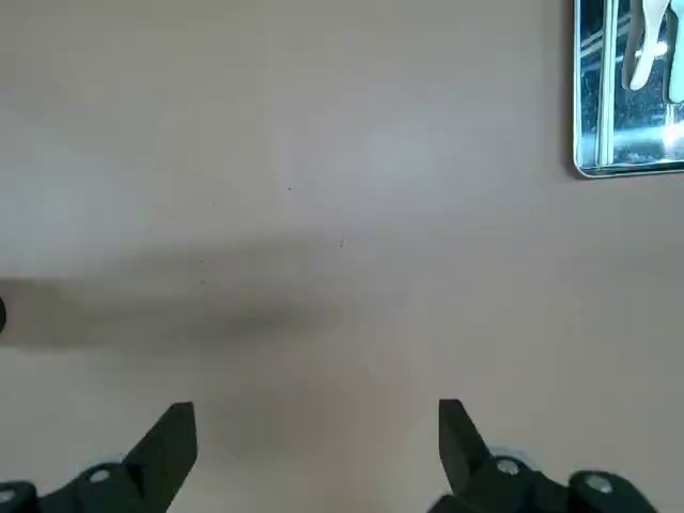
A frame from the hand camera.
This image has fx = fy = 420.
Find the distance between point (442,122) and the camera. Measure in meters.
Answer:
around 0.542 m
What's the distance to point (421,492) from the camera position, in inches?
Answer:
around 24.3 in
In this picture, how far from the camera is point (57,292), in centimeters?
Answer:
around 56.7 cm
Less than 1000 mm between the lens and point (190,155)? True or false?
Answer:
true
